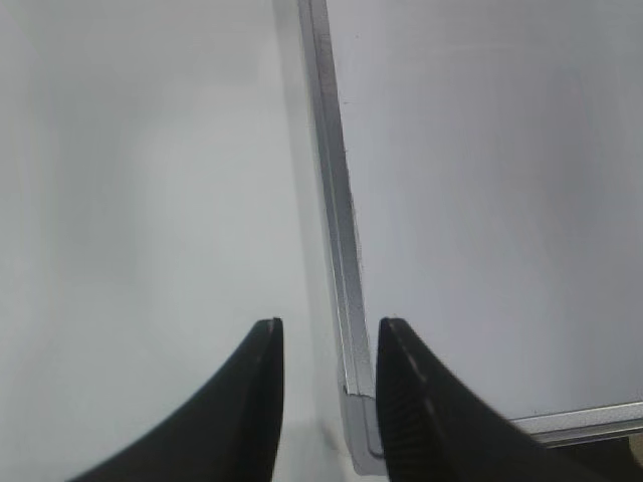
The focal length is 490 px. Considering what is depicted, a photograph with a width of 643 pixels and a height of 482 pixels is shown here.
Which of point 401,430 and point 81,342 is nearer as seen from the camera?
point 401,430

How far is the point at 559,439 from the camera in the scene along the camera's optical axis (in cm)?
32.4

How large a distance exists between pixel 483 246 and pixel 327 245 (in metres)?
0.10

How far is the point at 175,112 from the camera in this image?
327 mm

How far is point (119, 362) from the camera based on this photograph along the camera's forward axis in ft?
1.03

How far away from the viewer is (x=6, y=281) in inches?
12.39

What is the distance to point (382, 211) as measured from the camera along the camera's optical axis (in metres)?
0.33

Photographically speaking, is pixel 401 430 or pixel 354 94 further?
pixel 354 94

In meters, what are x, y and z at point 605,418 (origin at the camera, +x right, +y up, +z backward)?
(0.186, -0.127, -0.328)

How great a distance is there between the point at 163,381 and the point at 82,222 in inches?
4.48

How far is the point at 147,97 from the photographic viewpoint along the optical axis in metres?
0.33

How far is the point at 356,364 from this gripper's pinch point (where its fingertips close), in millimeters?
213

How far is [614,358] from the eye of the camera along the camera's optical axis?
0.33 metres

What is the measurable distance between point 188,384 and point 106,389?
5.0 cm

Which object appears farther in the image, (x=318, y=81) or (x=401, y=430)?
(x=318, y=81)

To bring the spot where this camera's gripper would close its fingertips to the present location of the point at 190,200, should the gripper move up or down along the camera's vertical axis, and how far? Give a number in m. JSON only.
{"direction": "up", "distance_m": 0.048}

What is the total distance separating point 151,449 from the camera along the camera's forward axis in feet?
0.22

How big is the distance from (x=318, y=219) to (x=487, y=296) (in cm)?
12.3

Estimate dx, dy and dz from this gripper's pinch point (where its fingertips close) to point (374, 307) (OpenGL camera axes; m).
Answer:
(0.032, -0.023, -0.204)

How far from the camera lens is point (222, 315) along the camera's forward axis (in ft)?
1.05

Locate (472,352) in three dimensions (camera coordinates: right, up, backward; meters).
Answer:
(0.099, -0.084, -0.325)

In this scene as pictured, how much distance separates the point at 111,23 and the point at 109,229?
137 millimetres

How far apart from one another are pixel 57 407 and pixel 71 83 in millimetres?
206

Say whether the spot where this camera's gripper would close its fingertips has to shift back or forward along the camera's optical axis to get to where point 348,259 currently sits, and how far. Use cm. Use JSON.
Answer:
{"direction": "forward", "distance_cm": 20.5}

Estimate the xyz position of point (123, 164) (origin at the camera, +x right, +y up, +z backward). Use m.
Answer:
(-0.129, 0.039, -0.324)
